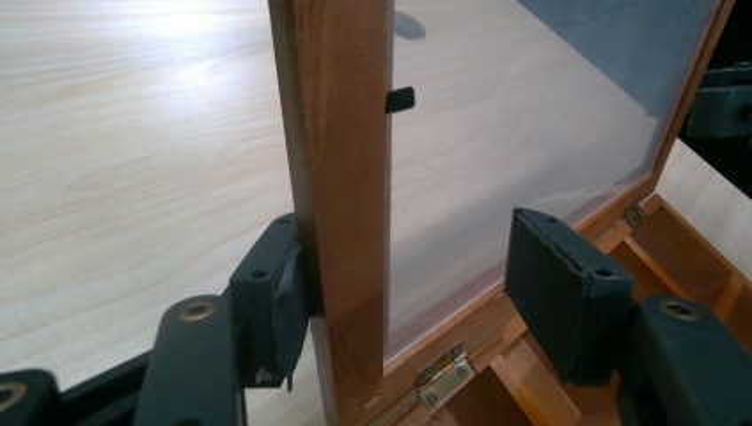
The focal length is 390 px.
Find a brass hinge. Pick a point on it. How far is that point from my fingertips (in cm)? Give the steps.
Where the fingertips would meet: pixel (408, 238), depth ≈ 11.4 cm
Brass hinge: pixel (442, 378), depth ≈ 12.2 cm
Forward = object depth − fingertip depth = 12.2 − 11.4 = 0.8 cm
Right of the fingertips ≈ 1.1 cm
Down from the fingertips ≈ 4.5 cm
Total distance = √(forward² + right² + down²) = √(0.8² + 1.1² + 4.5²) = 4.7 cm
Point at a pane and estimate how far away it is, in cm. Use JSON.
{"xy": [520, 137], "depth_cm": 11.2}
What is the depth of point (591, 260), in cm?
7.1
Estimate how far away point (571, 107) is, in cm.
13.1
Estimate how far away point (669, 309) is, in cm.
6.1
